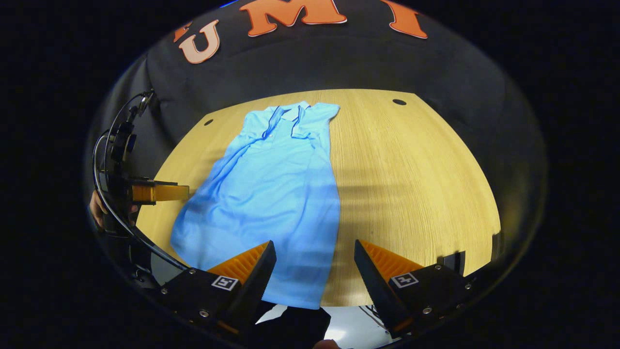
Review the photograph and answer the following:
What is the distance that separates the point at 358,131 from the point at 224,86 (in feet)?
2.174

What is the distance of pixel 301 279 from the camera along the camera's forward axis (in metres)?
0.167

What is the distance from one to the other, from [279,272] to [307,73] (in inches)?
26.98

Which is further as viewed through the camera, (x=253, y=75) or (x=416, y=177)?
(x=253, y=75)

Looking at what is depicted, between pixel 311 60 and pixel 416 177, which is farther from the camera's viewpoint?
pixel 311 60

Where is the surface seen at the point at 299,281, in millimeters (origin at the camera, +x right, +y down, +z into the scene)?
(-16, 158, 165)

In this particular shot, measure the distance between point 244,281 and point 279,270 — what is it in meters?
0.129

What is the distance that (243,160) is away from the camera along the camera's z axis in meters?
0.330

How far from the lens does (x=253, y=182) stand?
0.284 metres

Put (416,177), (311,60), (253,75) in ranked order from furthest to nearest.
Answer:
(253,75), (311,60), (416,177)

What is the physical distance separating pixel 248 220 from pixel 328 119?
13.05 inches

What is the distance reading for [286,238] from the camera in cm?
20.8

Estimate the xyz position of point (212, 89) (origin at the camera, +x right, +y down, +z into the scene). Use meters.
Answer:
(-0.489, -0.500, 0.526)

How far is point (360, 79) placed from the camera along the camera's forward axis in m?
0.471

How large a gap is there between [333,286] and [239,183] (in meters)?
0.263

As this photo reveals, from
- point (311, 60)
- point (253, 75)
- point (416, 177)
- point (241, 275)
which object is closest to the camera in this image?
point (241, 275)

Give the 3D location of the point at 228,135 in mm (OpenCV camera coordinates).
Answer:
(-275, -162, 445)

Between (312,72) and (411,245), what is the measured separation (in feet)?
2.186

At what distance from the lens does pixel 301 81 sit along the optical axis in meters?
0.519

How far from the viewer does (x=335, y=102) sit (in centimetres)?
47.0

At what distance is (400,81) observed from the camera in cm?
42.6

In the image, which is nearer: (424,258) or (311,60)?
(424,258)

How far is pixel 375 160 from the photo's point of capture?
279 mm
